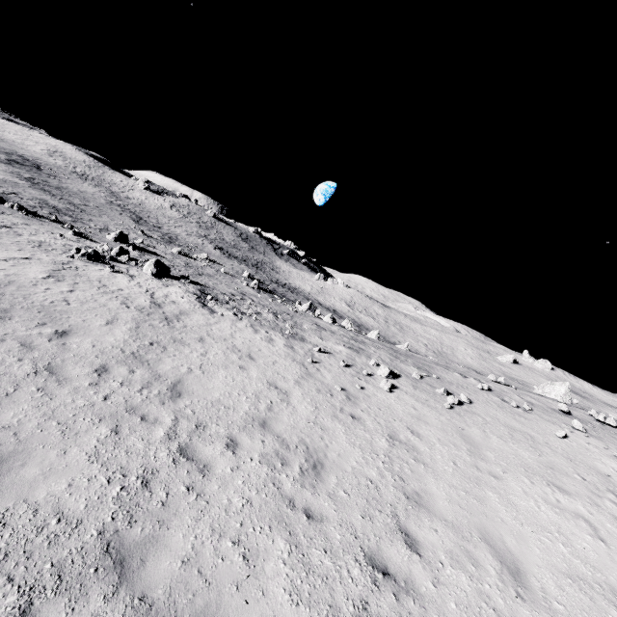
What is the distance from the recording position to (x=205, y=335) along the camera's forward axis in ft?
41.8

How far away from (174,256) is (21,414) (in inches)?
1420

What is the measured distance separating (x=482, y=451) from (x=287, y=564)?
767 cm

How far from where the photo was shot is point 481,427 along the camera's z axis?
1150 cm

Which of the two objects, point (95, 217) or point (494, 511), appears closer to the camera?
point (494, 511)

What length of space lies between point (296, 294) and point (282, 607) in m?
57.1

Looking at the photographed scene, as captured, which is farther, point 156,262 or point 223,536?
point 156,262

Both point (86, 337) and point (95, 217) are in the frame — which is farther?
point (95, 217)

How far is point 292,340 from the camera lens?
52.0ft

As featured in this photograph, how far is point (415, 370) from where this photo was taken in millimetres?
16375

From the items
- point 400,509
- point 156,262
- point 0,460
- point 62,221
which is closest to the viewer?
point 0,460

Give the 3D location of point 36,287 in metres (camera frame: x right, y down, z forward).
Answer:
(-10.34, -0.79, 11.71)

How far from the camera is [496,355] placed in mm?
78750

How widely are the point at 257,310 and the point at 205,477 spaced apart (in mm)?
14996

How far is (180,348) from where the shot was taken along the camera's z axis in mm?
10875

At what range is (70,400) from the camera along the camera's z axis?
266 inches

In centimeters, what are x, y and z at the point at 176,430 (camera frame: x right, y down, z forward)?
(-298, 276, 698)

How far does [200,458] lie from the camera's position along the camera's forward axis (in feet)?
21.1

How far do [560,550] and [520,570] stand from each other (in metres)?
1.57

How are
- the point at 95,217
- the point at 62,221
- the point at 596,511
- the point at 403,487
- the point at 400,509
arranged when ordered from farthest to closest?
1. the point at 95,217
2. the point at 62,221
3. the point at 596,511
4. the point at 403,487
5. the point at 400,509

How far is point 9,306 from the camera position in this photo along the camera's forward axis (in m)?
9.67

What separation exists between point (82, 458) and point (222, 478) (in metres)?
2.51

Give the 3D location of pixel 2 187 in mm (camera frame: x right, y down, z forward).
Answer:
(-33300, -13163, 33562)
